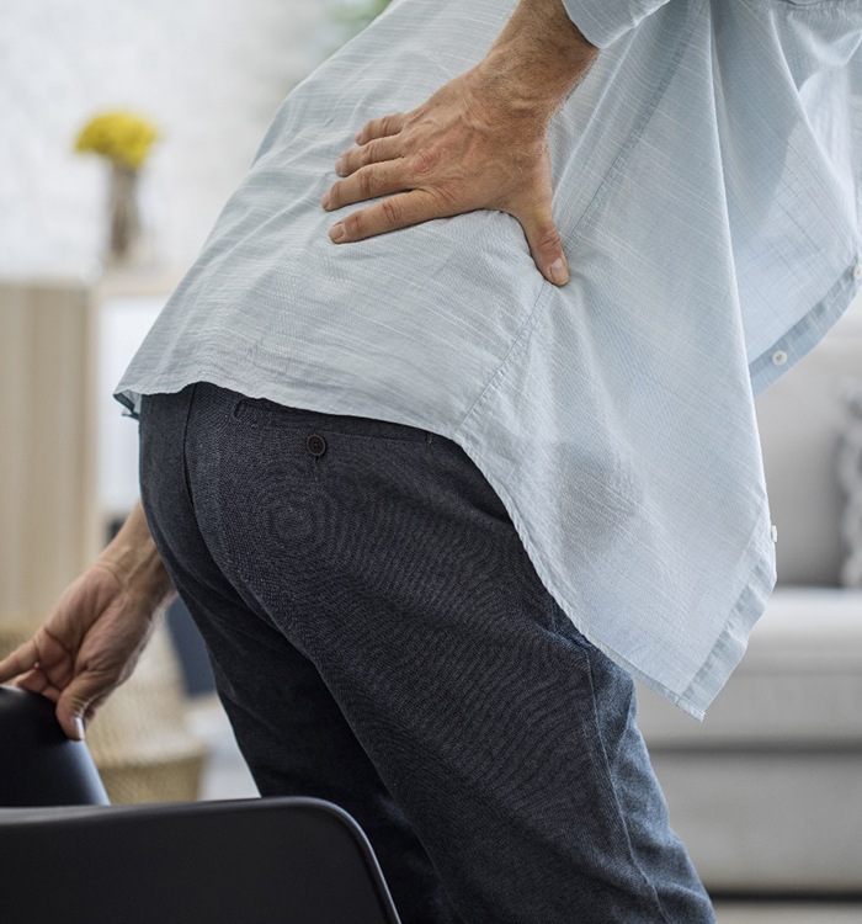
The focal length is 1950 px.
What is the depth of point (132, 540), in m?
1.746
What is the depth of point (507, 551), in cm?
148.2
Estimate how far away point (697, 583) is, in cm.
150.4
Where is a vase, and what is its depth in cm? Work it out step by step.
Pixel: (123, 213)
Edge pixels: (122, 263), (123, 164)
Apparent size = sqrt((123 - 122)^2 + (263 - 164)^2) = 99 px
Real size: about 18.0 cm
Depth = focal length * real size / apparent size = 1950 * 18.0 / 99 = 354.5 cm
